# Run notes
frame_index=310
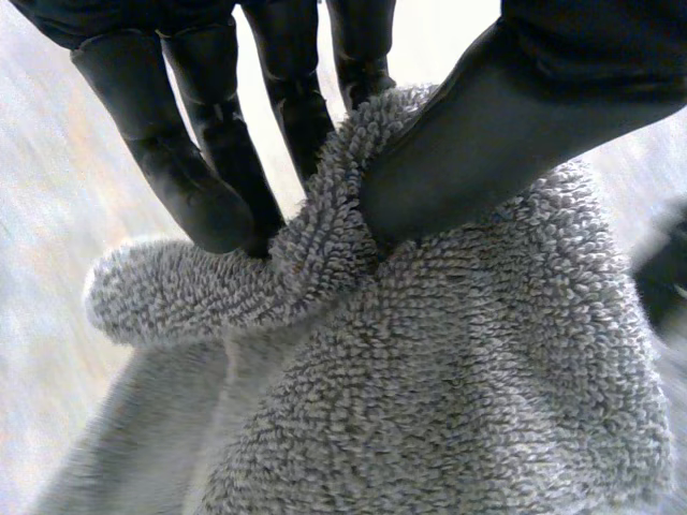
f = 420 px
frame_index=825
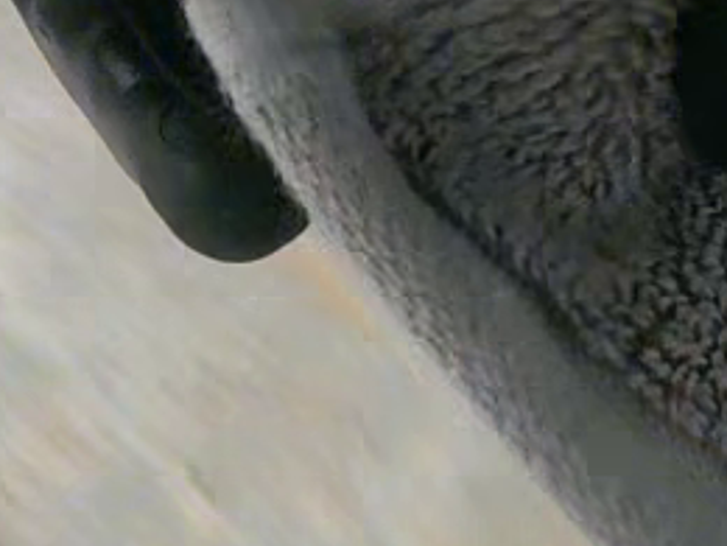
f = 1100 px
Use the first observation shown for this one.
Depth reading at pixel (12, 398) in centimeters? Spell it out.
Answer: Fifty-six centimetres.
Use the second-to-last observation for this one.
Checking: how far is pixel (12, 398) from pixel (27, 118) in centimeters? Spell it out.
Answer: Thirty-nine centimetres.
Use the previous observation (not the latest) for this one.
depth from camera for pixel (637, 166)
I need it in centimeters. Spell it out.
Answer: Sixty-nine centimetres.
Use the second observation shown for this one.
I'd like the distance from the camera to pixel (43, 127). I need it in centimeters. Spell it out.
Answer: Sixty centimetres.
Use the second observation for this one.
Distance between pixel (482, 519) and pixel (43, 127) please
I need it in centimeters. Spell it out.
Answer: Thirty centimetres.
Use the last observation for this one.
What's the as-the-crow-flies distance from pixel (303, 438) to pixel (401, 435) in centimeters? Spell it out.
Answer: Five centimetres.
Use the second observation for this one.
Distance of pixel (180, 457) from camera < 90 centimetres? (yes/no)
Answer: Yes.
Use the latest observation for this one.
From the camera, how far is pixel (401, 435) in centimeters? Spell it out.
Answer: Fifty-three centimetres.
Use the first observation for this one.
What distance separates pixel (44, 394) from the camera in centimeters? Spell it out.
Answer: Fifty-seven centimetres.
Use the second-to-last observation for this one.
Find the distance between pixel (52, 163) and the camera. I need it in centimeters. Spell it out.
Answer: Fifty-nine centimetres.
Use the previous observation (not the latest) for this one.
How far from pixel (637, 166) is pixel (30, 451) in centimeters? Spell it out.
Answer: One hundred centimetres.
